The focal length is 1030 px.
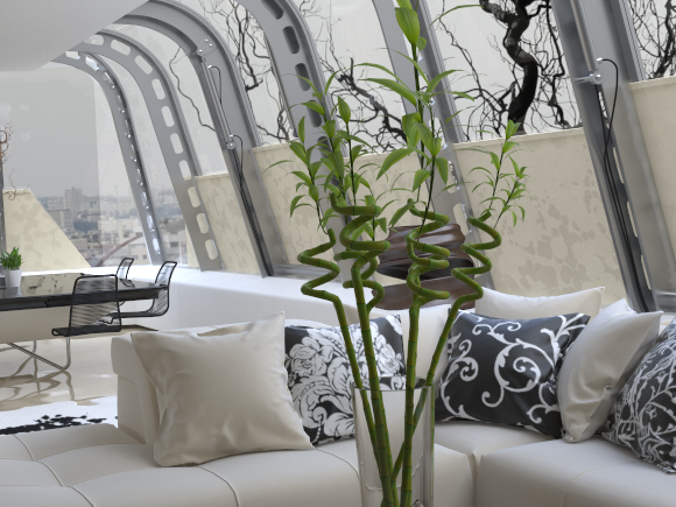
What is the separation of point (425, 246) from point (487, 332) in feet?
5.70

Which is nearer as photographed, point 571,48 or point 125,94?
point 571,48

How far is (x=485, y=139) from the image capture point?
21.7 ft

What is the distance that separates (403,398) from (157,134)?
340 inches

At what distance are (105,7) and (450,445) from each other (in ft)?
16.0

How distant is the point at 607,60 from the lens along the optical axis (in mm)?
5243

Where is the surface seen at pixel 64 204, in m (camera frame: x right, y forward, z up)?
(-3.29, 12.26, 0.59)

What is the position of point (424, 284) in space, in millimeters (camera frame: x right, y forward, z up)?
(475, 5740, -173)

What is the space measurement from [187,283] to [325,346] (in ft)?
22.3

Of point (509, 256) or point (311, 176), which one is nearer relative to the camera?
point (311, 176)

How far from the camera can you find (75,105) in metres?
11.9

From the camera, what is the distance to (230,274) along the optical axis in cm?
1030

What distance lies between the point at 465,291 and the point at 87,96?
7.37 m

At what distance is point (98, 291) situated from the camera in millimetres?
7920

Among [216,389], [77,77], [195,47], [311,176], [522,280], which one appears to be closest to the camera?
[311,176]

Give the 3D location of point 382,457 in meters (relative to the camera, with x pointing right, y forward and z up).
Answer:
(0.10, 2.42, -0.47)

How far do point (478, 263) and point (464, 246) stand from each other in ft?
15.2

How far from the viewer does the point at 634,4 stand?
5.24 metres

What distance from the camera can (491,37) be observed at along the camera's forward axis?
20.4 ft

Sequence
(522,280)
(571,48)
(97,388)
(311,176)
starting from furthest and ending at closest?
(97,388) → (522,280) → (571,48) → (311,176)

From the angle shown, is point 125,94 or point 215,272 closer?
point 215,272

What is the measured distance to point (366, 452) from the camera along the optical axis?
2.44m

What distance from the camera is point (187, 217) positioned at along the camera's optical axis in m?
10.8
